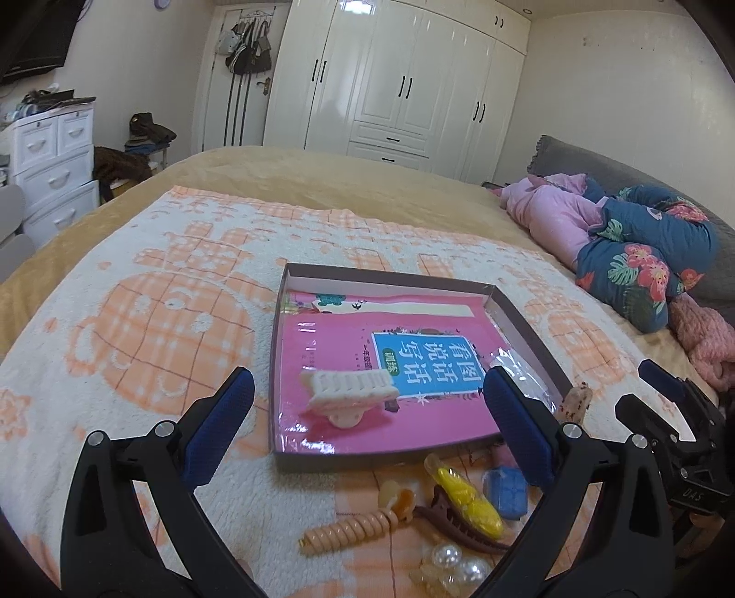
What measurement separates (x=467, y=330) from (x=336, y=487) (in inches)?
10.15

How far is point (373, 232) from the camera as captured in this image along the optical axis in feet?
1.761

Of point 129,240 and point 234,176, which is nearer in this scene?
point 129,240

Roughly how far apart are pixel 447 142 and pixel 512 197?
1657 millimetres

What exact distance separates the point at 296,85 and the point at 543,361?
270.1 centimetres

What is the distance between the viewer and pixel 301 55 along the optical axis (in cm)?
180.6

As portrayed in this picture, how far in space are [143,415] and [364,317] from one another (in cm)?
25.4

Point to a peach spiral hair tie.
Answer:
(348,531)

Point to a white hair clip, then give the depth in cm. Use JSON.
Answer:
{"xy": [348, 390], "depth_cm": 19.7}

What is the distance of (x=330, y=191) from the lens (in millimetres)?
763

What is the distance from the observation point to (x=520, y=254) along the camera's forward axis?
2.271 ft

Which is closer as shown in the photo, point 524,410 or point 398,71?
point 524,410

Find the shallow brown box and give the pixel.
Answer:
(285,317)

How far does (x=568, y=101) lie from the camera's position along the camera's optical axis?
153.2 cm

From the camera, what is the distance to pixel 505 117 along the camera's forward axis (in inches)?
90.42

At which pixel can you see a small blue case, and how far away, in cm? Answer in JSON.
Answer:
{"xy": [505, 491], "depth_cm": 15.3}

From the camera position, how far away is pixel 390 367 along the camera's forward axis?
27.3 cm

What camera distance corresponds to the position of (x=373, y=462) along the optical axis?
6.61 inches

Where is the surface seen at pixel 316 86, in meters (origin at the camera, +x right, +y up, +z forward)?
(-0.449, 1.840, 2.009)

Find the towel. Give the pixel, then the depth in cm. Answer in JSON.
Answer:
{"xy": [138, 322], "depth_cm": 22.9}

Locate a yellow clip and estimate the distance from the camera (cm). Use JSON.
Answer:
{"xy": [469, 497], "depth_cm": 13.8}

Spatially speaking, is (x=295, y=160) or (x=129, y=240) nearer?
(x=129, y=240)

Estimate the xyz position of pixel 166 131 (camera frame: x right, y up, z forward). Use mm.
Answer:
(-1534, 1231, 1487)
